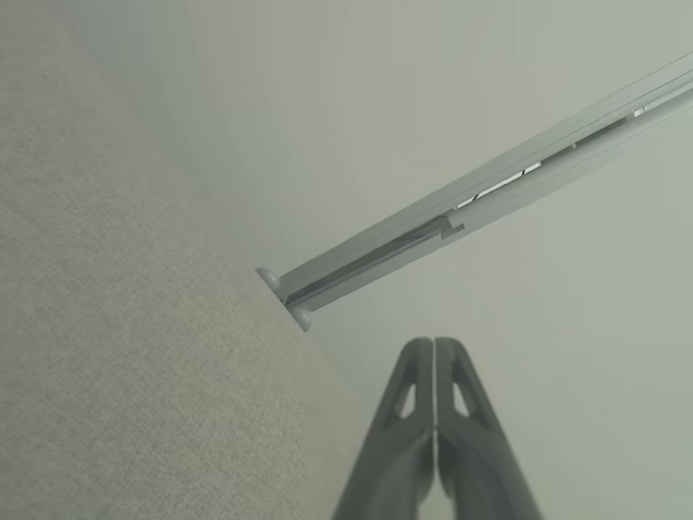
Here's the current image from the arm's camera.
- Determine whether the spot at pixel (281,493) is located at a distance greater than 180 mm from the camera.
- Yep
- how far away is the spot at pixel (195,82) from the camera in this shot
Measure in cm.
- 66.6 cm
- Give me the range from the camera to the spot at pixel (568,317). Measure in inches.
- 28.4 in
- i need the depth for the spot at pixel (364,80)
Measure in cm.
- 64.3 cm
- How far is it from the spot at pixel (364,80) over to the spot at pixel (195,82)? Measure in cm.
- 20.4 cm
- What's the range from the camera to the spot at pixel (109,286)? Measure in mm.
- 268 mm
